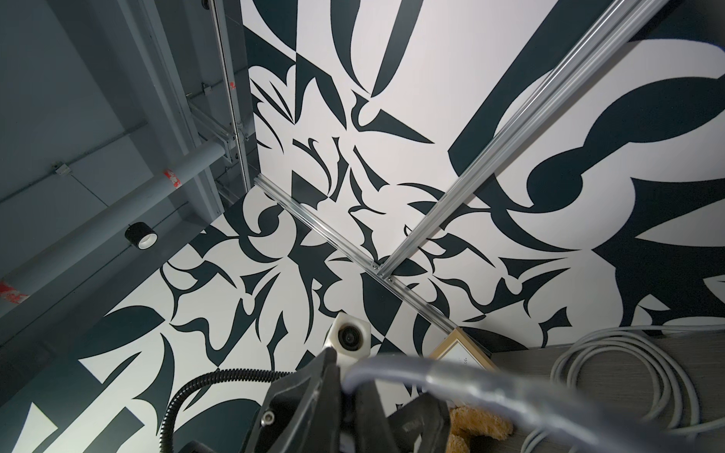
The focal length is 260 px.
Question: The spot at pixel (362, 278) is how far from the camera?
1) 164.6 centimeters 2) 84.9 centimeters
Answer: 2) 84.9 centimeters

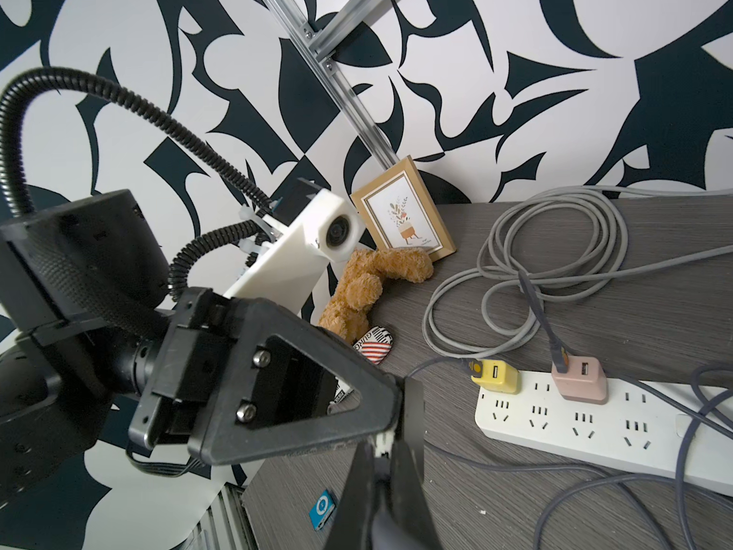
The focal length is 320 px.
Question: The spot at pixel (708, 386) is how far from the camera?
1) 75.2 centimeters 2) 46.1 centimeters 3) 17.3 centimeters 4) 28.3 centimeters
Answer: 4) 28.3 centimeters

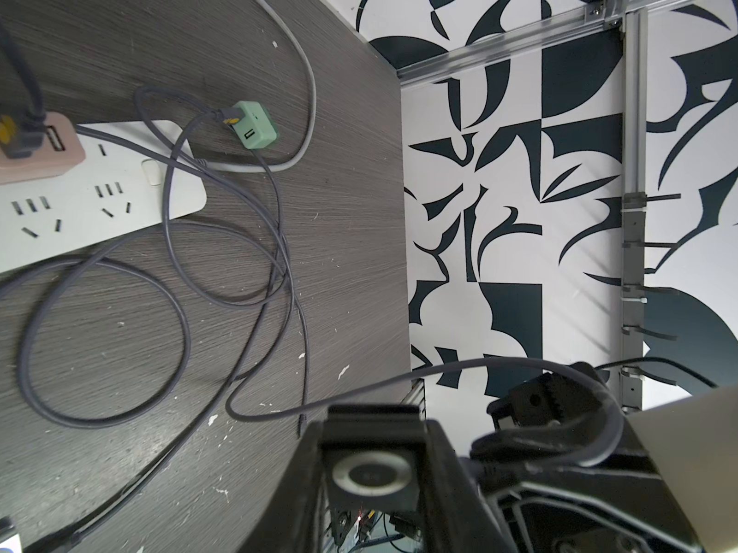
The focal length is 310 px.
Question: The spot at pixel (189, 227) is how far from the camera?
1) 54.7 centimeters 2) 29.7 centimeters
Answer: 2) 29.7 centimeters

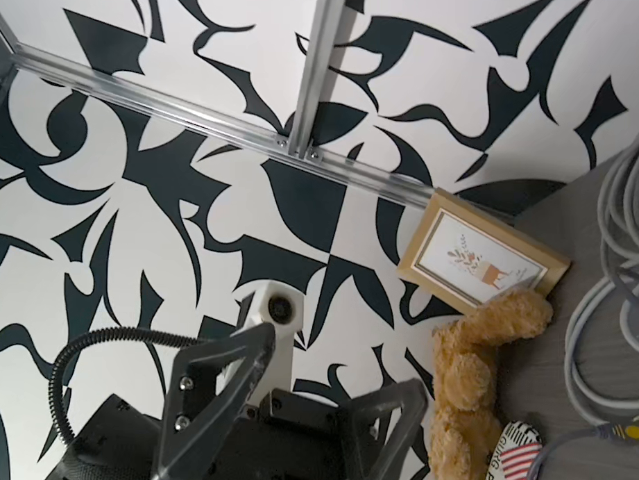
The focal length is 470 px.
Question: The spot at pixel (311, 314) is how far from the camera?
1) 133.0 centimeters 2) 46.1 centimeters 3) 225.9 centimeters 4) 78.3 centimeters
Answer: 4) 78.3 centimeters

